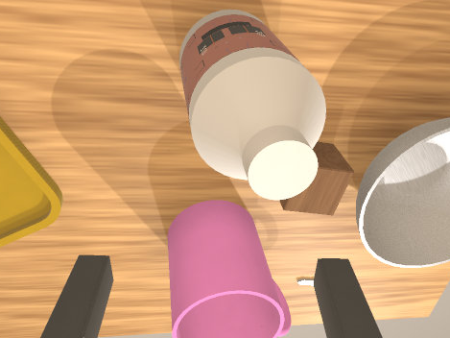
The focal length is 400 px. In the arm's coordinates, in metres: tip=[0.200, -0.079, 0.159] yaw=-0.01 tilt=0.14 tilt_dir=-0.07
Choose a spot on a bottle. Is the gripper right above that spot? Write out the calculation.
Bottle: at (251, 104)
Going straight down, the gripper lands at: (179, 70)
Gap right in the image ≈ 0.026 m
Gap up in the image ≈ 0.025 m (as if seen from straight overhead; perspective puts the point's pixel below the landing spot)
Image right, in the arm's axes = (cos(yaw), sin(yaw)) = (cos(-0.01), sin(-0.01)) = (1.000, -0.010)
Image up, in the arm's axes = (-sin(yaw), cos(yaw)) = (0.010, 1.000)
Move = gap right * image right + gap up * image up = 0.026 * (1.000, -0.010) + 0.025 * (0.010, 1.000) = (0.026, 0.025) m
Target = tip + move = (0.200, -0.079) + (0.026, 0.025) = (0.226, -0.054) m
Length of the move = sqrt(0.026^2 + 0.025^2) = 0.036 m
Lined up (within 0.02 m)? 0.036 >= 0.02, so no
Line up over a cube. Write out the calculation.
Cube: at (323, 183)
Going straight down, the gripper lands at: (179, 70)
Gap right in the image ≈ 0.103 m
Gap up in the image ≈ -0.078 m
Image right, in the arm's axes = (cos(yaw), sin(yaw)) = (cos(-0.01), sin(-0.01)) = (1.000, -0.010)
Image up, in the arm's axes = (-sin(yaw), cos(yaw)) = (0.010, 1.000)
Move = gap right * image right + gap up * image up = 0.103 * (1.000, -0.010) + (-0.078) * (0.010, 1.000) = (0.102, -0.079) m
Target = tip + move = (0.200, -0.079) + (0.102, -0.079) = (0.302, -0.158) m
Length of the move = sqrt(0.102^2 + (-0.079)^2) = 0.129 m
Lined up already (within 0.02 m)? 0.129 >= 0.02, so no
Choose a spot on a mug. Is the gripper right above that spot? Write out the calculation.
Mug: at (221, 266)
Going straight down, the gripper lands at: (179, 70)
Gap right in the image ≈ 0.020 m
Gap up in the image ≈ -0.120 m
Image right, in the arm's axes = (cos(yaw), sin(yaw)) = (cos(-0.01), sin(-0.01)) = (1.000, -0.010)
Image up, in the arm's axes = (-sin(yaw), cos(yaw)) = (0.010, 1.000)
Move = gap right * image right + gap up * image up = 0.020 * (1.000, -0.010) + (-0.120) * (0.010, 1.000) = (0.019, -0.120) m
Target = tip + move = (0.200, -0.079) + (0.019, -0.120) = (0.219, -0.199) m
Length of the move = sqrt(0.019^2 + (-0.120)^2) = 0.121 m
Lined up (within 0.02 m)? 0.121 >= 0.02, so no
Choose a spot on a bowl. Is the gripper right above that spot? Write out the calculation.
Bowl: at (414, 198)
Going straight down, the gripper lands at: (179, 70)
Gap right in the image ≈ 0.215 m
Gap up in the image ≈ -0.133 m
Image right, in the arm's axes = (cos(yaw), sin(yaw)) = (cos(-0.01), sin(-0.01)) = (1.000, -0.010)
Image up, in the arm's axes = (-sin(yaw), cos(yaw)) = (0.010, 1.000)
Move = gap right * image right + gap up * image up = 0.215 * (1.000, -0.010) + (-0.133) * (0.010, 1.000) = (0.214, -0.135) m
Target = tip + move = (0.200, -0.079) + (0.214, -0.135) = (0.414, -0.214) m
Length of the move = sqrt(0.214^2 + (-0.135)^2) = 0.253 m
Lined up (within 0.02 m)? 0.253 >= 0.02, so no
